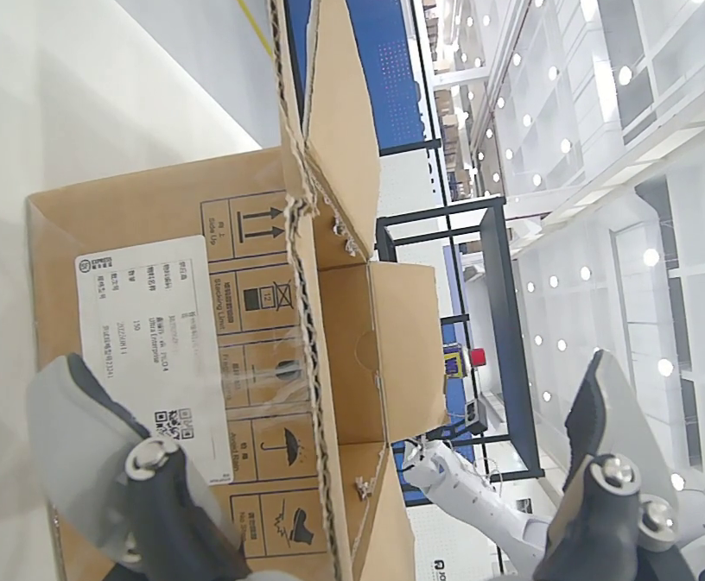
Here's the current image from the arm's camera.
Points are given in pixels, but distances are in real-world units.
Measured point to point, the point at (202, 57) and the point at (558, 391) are 6.51 metres apart.
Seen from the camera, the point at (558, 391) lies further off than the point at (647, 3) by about 2.20 metres.
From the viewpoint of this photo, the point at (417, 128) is 3.36 metres away.
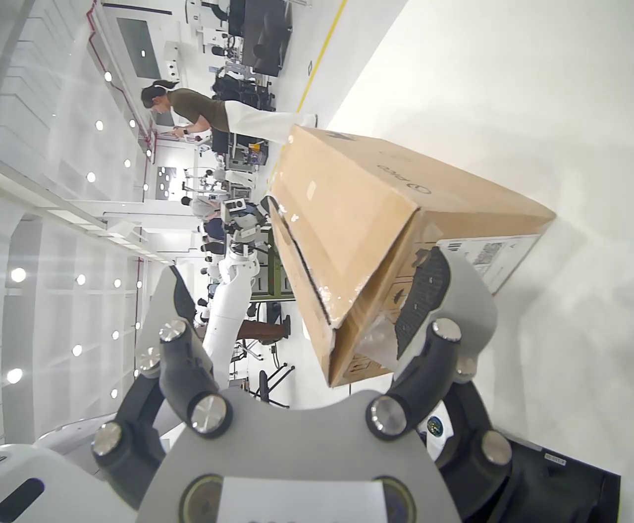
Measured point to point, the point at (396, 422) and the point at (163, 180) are 6.61 metres apart.
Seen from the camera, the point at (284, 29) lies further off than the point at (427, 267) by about 3.11 metres.
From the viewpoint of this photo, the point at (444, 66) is 0.28 metres away.
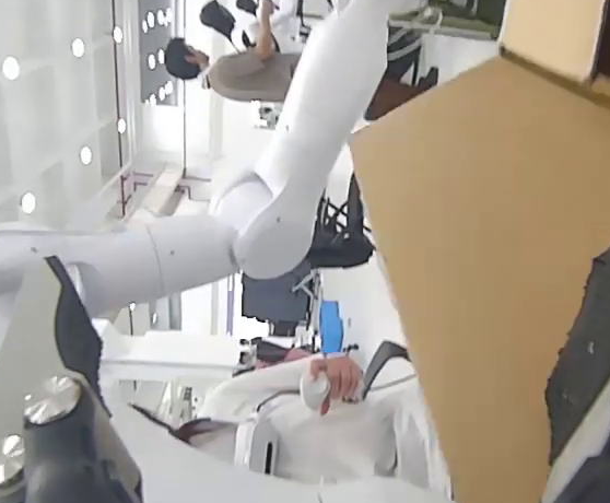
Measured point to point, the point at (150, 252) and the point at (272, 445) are 0.54 metres apart.
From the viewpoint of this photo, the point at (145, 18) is 6.83 metres away.
